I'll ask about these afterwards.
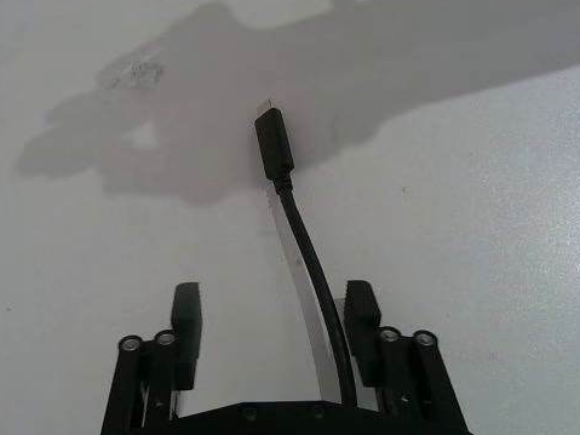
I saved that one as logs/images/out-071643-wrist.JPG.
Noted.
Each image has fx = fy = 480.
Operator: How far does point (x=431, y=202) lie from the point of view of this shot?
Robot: 19.2 cm
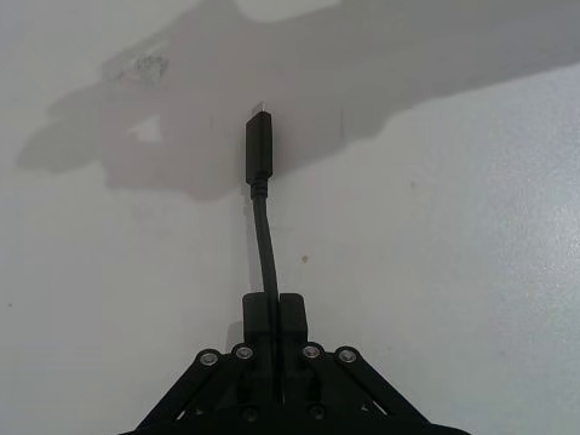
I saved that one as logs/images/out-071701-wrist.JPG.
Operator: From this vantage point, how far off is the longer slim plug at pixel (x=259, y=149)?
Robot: 18.7 cm
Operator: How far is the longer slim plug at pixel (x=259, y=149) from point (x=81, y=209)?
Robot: 7.8 cm
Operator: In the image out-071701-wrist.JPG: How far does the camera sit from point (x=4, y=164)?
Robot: 20.2 cm
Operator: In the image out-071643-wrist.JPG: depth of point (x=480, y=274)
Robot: 18.1 cm
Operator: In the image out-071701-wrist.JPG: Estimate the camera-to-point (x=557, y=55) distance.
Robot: 21.4 cm
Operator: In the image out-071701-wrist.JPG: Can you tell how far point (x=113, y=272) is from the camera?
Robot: 18.2 cm
